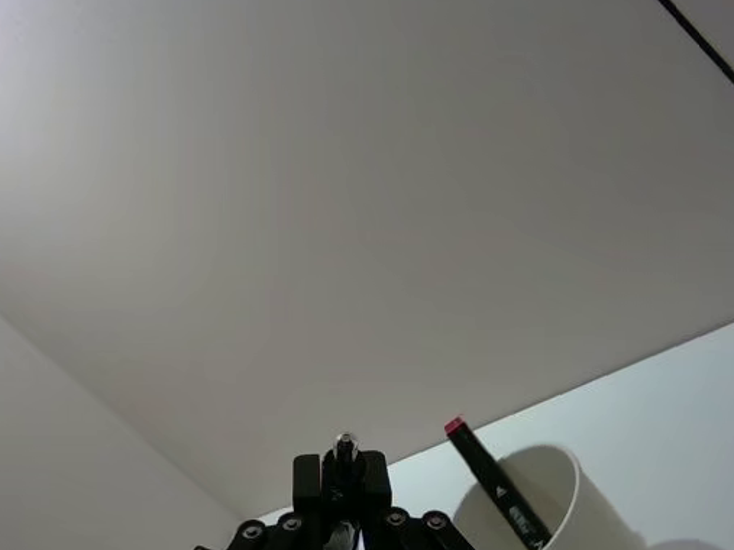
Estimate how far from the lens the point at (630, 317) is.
around 49.2 centimetres

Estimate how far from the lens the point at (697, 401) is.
around 42.1 centimetres

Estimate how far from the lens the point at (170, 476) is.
around 91.0 centimetres

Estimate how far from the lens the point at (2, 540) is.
around 72.5 centimetres

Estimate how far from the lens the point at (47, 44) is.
around 55.5 centimetres

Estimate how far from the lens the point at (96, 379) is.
around 93.2 centimetres

